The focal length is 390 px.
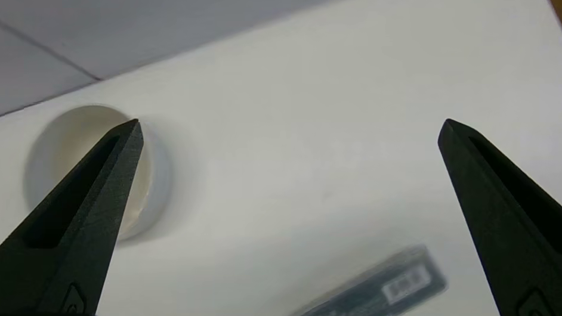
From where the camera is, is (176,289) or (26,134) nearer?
(176,289)

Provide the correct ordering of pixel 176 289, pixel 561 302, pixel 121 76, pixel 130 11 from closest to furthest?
pixel 561 302
pixel 130 11
pixel 176 289
pixel 121 76

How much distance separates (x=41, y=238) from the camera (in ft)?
0.261

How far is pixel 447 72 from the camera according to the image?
342 millimetres

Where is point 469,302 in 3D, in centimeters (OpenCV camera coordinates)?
(14.2, 10.9, 30.4)

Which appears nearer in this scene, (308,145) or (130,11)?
(130,11)

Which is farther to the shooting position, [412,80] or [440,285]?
[412,80]

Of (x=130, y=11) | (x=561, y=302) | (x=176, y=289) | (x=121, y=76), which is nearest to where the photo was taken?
(x=561, y=302)

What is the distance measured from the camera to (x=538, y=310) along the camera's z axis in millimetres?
82

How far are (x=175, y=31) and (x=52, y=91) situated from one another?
0.145 meters

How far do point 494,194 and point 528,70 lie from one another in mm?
293

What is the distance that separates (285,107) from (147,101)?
13.6 centimetres

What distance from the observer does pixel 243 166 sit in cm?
34.7

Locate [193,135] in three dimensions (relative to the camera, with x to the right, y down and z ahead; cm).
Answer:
(-8.2, -2.2, 36.0)

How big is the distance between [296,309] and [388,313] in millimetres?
71

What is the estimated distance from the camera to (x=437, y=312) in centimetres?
30.4

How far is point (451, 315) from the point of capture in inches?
11.92

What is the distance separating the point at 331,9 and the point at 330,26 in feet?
0.057

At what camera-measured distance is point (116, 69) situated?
1.210ft

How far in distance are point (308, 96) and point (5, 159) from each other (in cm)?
31.6

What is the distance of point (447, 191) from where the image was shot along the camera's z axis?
1.057 feet

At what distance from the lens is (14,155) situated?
381 millimetres

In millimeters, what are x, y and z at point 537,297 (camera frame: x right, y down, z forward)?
(52, 28, 82)
